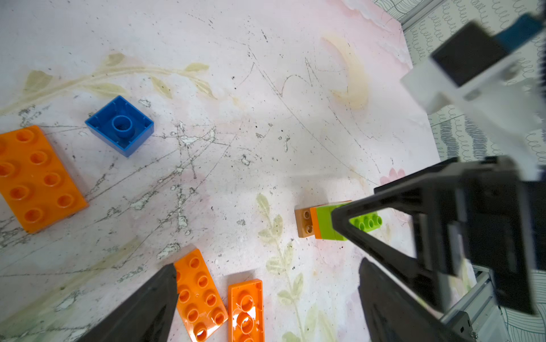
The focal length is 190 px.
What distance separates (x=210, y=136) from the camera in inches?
8.19

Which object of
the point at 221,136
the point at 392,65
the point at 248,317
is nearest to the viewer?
the point at 248,317

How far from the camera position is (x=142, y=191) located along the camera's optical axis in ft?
0.54

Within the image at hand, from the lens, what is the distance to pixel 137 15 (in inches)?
7.80

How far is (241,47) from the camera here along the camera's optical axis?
258mm

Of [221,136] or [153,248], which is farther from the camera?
[221,136]

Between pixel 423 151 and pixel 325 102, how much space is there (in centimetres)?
33.0

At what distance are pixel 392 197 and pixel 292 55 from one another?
0.27 meters

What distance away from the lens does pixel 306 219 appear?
23.2 cm

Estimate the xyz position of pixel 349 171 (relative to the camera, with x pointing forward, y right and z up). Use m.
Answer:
(0.312, 0.131, -0.008)

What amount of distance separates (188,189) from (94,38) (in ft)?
0.50

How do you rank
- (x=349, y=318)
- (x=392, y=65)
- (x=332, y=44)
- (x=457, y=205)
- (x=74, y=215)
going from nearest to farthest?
(x=457, y=205) → (x=74, y=215) → (x=349, y=318) → (x=332, y=44) → (x=392, y=65)

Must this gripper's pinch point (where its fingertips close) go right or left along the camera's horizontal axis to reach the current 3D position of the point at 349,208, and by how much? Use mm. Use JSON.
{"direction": "right", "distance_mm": 62}

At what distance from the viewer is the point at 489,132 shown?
120mm

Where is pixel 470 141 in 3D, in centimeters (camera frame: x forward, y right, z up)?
(52.8, 55.7, 6.3)

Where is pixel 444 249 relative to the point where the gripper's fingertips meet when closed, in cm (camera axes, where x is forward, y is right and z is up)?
(0.1, 8.9, 1.1)

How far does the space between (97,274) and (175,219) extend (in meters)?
0.06

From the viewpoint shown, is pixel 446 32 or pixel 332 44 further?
pixel 446 32

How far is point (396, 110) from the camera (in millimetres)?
451

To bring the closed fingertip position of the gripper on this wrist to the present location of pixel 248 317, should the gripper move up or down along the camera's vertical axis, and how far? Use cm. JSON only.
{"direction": "down", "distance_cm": 7.7}

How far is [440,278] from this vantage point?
0.10 meters

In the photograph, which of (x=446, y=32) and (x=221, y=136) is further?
(x=446, y=32)

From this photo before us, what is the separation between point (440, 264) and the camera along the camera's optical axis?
9.7 cm

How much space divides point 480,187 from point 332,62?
326 mm

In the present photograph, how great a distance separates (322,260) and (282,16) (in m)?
0.36

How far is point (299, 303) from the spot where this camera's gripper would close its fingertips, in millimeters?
156

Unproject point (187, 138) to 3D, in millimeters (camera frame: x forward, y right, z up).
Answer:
(195, -83, 26)
